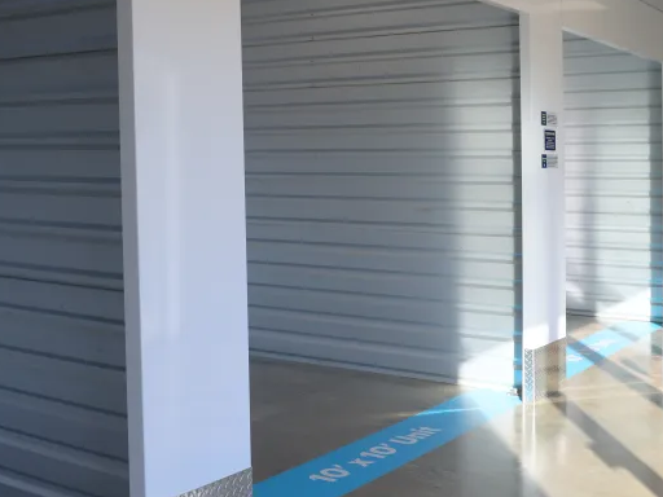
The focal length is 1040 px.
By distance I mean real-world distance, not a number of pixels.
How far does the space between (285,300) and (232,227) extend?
4.26 metres

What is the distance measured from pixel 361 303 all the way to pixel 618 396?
197 cm

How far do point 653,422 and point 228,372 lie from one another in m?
3.27

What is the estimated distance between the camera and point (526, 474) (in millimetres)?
5283

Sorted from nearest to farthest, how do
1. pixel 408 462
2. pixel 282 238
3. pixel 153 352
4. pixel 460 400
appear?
pixel 153 352 → pixel 408 462 → pixel 460 400 → pixel 282 238

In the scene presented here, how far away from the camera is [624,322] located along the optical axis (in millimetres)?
10258

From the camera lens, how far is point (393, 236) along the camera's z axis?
7.71m

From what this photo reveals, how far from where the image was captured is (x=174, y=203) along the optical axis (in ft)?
12.4

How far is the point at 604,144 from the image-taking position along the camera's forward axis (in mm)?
10455

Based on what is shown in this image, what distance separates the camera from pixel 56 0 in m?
4.17

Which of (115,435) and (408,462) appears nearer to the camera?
(115,435)

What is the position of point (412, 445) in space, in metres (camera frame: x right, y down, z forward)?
(0.45, 1.10, 5.85)

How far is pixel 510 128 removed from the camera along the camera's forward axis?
7.10m

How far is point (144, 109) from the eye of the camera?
3.65 m

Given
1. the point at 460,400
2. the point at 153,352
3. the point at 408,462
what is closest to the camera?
the point at 153,352

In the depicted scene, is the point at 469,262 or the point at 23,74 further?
the point at 469,262

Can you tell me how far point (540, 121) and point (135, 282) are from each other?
4.14 meters

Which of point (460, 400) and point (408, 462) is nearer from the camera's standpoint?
point (408, 462)

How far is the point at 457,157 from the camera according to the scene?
7.34 metres

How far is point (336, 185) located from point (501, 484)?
342cm

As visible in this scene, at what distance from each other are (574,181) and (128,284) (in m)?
7.76

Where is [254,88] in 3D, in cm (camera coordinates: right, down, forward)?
(-62, -129, 844)

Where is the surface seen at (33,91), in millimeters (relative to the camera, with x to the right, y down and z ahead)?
(-1238, -653, 4284)
